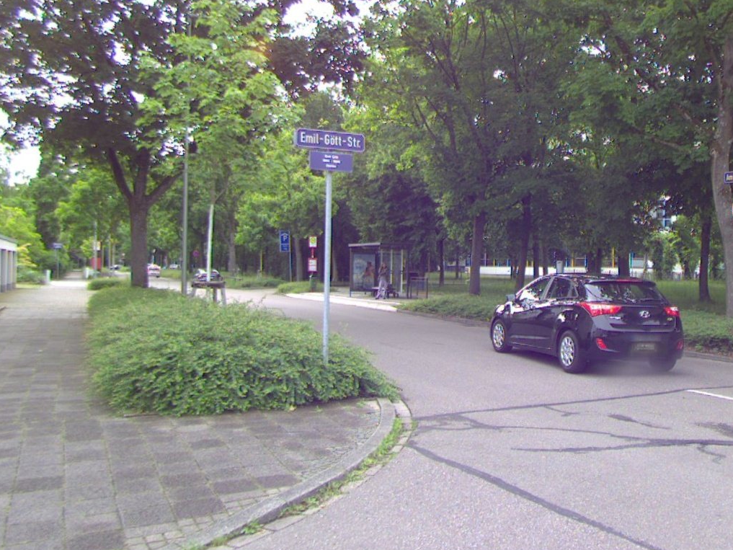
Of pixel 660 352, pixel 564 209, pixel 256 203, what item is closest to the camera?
pixel 660 352

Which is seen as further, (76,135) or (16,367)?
(76,135)

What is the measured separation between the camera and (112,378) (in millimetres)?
7695

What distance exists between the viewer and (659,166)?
21594 mm

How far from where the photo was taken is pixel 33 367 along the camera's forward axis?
391 inches

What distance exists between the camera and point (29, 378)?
910 cm

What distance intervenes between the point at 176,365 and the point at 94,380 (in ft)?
3.31

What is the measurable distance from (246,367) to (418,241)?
3202cm

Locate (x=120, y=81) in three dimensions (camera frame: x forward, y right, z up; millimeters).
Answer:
(19288, -6343, 4857)

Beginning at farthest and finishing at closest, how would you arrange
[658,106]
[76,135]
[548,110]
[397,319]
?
[76,135]
[548,110]
[397,319]
[658,106]

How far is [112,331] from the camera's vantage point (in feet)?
27.0

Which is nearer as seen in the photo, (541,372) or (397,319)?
(541,372)

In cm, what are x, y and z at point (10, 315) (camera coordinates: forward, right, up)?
(1858, -861, -93)

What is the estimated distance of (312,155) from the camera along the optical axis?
795cm

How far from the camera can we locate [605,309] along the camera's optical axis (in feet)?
31.4

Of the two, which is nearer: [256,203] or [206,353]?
[206,353]

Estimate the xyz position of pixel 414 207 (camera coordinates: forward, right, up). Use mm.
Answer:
(39611, 2728, 3639)

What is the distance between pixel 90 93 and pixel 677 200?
1773 centimetres

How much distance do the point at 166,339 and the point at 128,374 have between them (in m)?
0.55

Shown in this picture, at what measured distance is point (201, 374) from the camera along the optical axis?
304 inches

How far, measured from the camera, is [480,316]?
20.4 metres

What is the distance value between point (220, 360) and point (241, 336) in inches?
19.5

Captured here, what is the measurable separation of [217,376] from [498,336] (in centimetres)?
635
